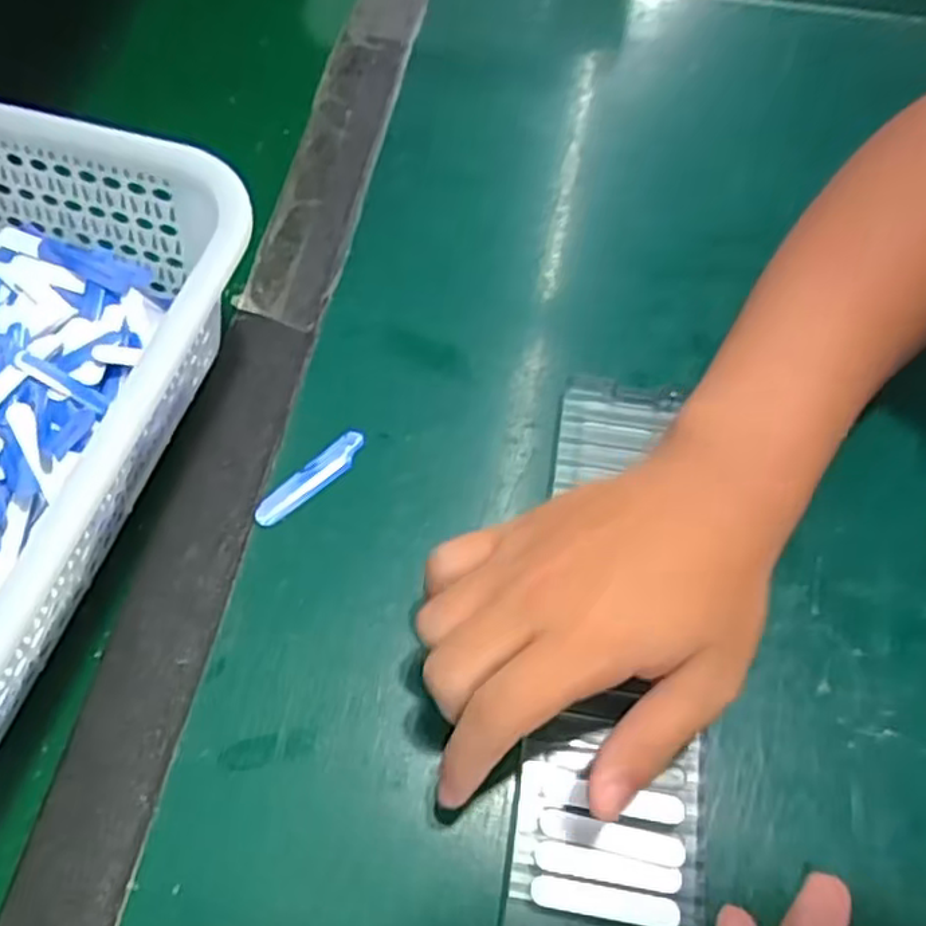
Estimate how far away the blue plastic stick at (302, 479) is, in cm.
36.7
